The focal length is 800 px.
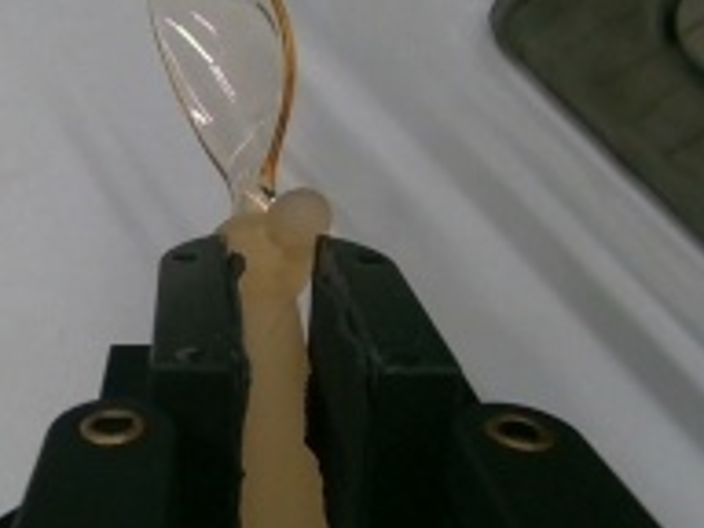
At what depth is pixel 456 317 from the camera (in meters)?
0.16

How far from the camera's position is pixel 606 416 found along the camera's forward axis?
15.6 centimetres

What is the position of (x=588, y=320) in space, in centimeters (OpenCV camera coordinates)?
(4.4, 1.1, 16.4)

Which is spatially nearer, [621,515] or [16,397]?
[621,515]

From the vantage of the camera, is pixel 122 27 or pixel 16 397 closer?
pixel 16 397

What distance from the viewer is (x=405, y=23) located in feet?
0.62

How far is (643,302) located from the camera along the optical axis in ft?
0.55

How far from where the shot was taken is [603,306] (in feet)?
0.54

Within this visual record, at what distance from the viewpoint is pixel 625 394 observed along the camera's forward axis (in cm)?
15.9

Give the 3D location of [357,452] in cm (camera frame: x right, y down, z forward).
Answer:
(0.0, 1.8, 7.7)

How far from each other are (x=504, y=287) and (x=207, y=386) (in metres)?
0.10

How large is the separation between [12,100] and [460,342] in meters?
0.11

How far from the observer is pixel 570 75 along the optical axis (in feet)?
0.58

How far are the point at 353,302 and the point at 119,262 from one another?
0.08 metres

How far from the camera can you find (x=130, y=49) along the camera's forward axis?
0.18m

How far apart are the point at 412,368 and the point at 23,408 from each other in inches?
3.64

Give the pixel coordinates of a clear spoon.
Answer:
(225, 34)

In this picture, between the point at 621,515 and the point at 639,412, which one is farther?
the point at 639,412
